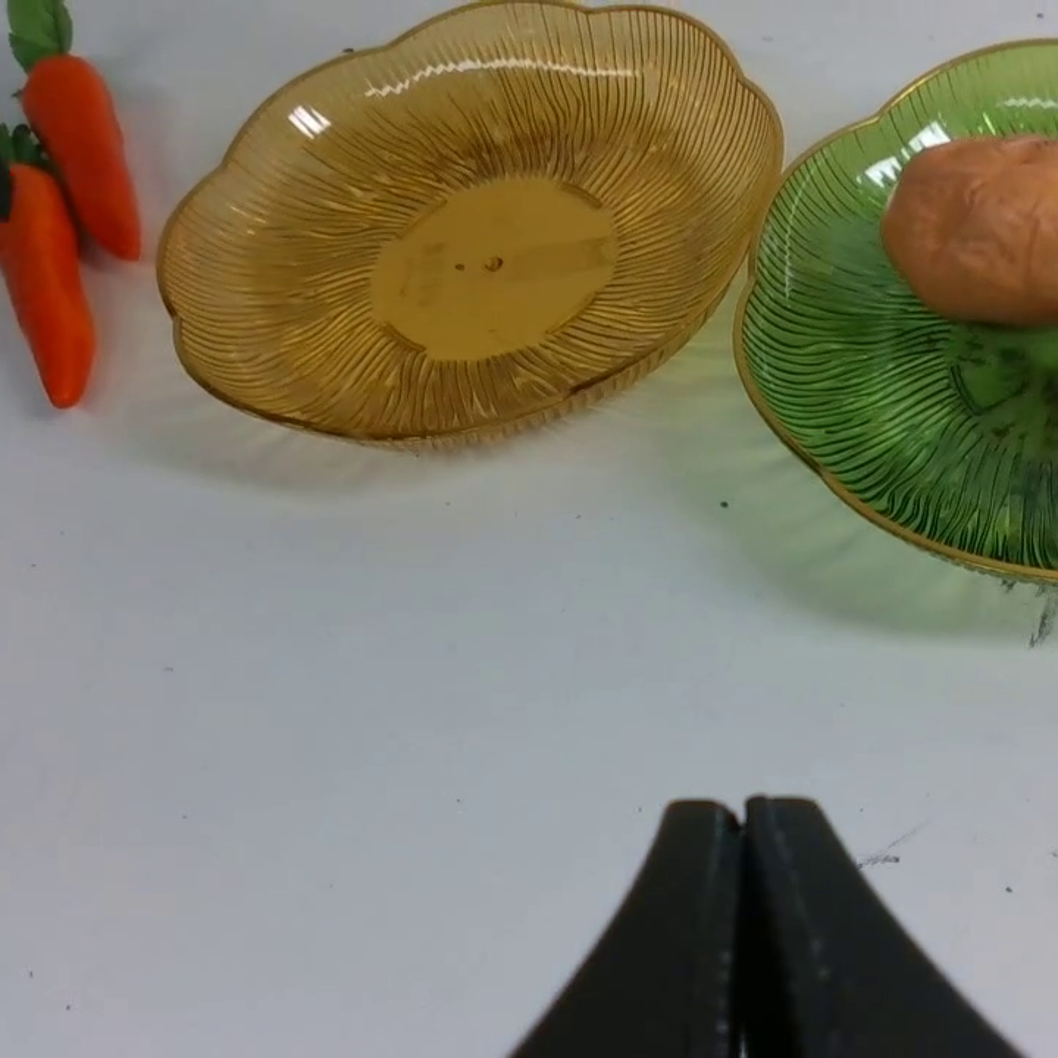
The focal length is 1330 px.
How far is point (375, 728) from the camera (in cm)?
43.4
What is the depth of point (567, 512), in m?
0.471
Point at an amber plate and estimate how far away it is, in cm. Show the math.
Location: (456, 240)
Edges: (177, 348), (771, 104)
Size in the image = sqrt((771 - 177)^2 + (348 - 104)^2) = 642 px
True size: about 24.2 cm
Distance = focal length * true size / size in the image = 1330 * 24.2 / 642 = 50.1 cm
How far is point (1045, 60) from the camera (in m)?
0.503
